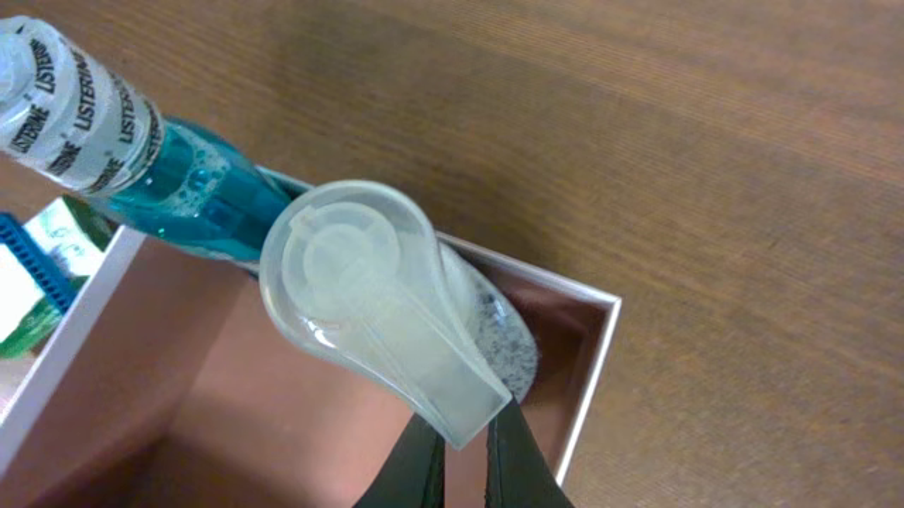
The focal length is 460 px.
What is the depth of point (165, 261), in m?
0.212
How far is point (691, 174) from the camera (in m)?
0.256
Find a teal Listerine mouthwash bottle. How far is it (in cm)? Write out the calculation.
Position in the image: (161, 175)
Opposite edges: (89, 200), (153, 104)
Apparent span = sqrt((153 - 89)^2 + (200 - 104)^2) = 115 px
Physical span ≈ 3.2 cm
Distance from the camera = focal length * physical span / apparent span = 460 * 3.2 / 115 = 12.8 cm
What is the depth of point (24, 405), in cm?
18.1
